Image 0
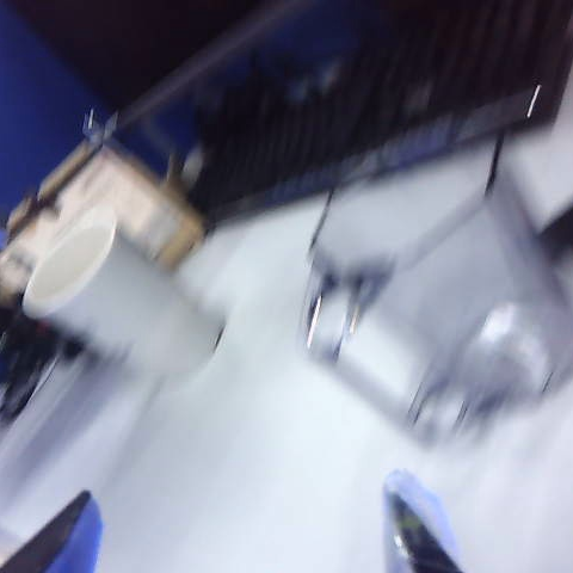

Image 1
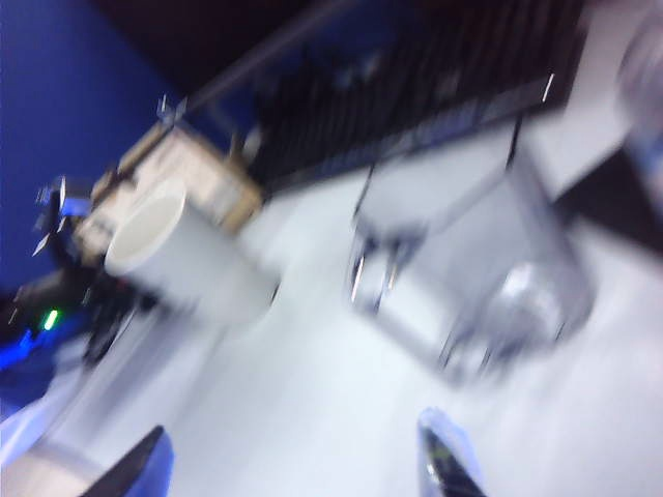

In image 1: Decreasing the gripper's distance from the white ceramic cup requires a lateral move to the left.
